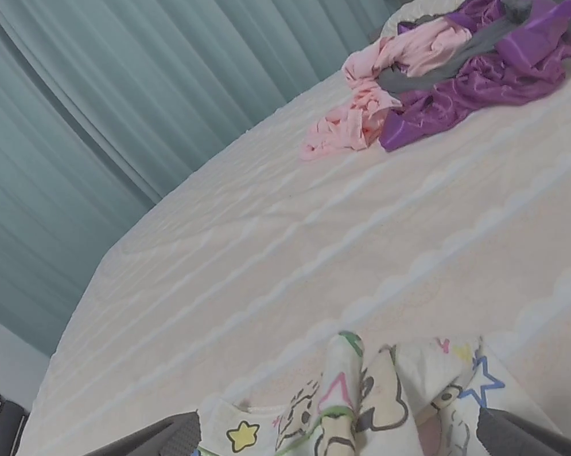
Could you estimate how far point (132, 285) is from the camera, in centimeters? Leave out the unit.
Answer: 59.7
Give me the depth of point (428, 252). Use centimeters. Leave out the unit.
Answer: 19.2
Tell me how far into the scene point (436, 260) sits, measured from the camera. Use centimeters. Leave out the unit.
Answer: 18.3
